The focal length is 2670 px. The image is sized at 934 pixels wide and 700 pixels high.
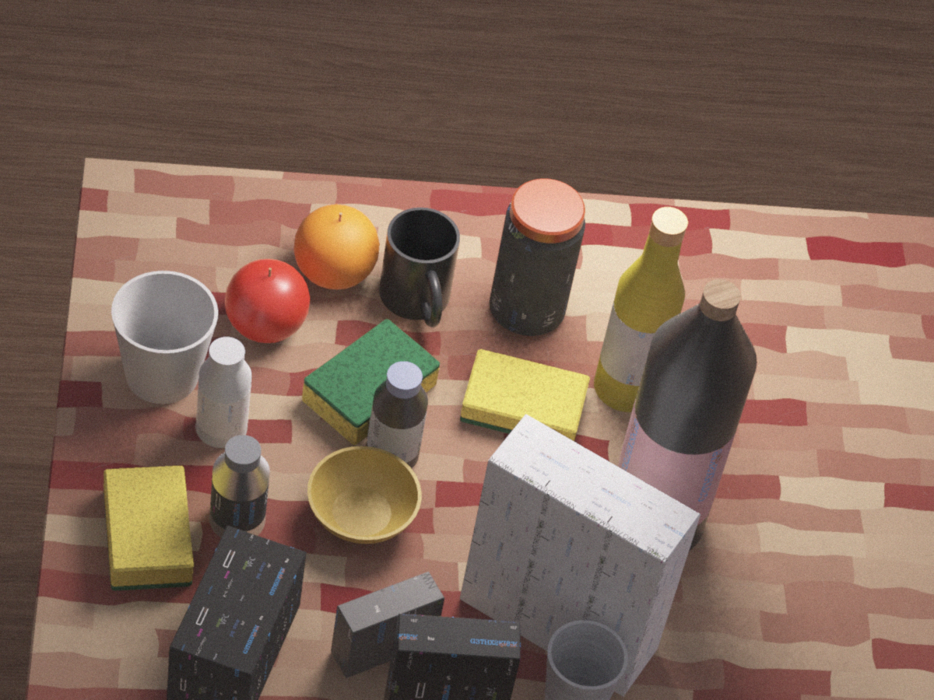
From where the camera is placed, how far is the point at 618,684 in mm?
2227

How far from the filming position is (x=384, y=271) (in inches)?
96.20

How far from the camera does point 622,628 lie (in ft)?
7.118

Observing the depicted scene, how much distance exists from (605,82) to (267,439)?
1327 millimetres

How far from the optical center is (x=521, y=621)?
2.246 metres

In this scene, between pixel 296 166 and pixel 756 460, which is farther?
pixel 296 166

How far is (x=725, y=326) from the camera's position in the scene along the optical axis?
2.121 m

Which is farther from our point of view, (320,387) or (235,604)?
(320,387)

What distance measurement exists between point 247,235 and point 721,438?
0.544 m

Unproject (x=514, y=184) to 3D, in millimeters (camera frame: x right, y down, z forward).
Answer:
(60, -212, 3425)

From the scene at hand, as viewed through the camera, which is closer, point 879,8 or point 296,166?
point 296,166

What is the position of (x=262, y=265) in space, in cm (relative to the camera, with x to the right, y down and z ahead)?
(-18.3, -7.6, 239.2)

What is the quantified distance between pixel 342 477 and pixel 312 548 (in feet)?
0.240

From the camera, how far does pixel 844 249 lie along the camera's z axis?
2578mm

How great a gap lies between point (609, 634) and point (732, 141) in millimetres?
1460

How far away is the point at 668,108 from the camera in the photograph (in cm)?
354.2

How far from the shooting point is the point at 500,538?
2.182 m
